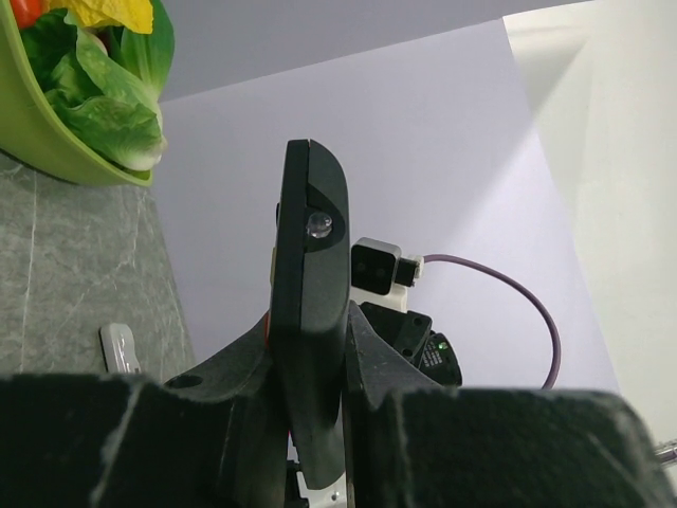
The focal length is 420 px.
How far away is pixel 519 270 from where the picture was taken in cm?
90.5

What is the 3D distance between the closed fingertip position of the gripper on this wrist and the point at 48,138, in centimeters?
35.9

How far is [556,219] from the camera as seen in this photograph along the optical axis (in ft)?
3.033

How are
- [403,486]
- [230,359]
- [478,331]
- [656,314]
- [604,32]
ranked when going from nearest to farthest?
[403,486] → [230,359] → [478,331] → [656,314] → [604,32]

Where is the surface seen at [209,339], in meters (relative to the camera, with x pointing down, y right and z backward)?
(0.165, -0.254, -0.826)

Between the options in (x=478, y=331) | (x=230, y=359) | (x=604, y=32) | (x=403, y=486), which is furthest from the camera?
(x=604, y=32)

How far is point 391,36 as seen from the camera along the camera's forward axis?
0.925 metres

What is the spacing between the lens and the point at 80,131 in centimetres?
37.8

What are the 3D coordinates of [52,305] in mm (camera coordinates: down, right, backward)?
(48, -279, -402)

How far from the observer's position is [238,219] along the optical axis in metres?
0.869

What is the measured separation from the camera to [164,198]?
86.8 cm

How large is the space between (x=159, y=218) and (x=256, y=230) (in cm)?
20.4

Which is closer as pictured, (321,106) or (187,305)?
(187,305)

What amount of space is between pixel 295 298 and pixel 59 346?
0.422 m

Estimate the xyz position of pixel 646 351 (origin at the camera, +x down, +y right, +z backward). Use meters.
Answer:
(0.220, 0.716, -0.946)

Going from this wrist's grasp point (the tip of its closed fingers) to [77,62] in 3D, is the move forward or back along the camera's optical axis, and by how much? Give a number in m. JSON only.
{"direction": "forward", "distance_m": 0.210}

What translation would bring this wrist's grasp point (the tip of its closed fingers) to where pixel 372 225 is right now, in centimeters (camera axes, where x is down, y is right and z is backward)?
(-8.3, 8.2, -73.6)

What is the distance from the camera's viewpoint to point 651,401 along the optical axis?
3.051 feet

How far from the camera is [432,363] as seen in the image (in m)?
0.386

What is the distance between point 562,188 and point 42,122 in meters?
1.000

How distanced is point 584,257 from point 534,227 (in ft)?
0.495

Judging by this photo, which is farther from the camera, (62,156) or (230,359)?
(62,156)

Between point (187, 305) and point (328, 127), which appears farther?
point (328, 127)

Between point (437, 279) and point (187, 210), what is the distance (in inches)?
21.68

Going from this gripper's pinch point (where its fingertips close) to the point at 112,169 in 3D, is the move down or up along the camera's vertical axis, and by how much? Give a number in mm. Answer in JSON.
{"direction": "up", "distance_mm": 111}

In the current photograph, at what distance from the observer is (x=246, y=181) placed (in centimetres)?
88.4

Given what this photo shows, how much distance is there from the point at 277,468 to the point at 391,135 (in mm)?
899
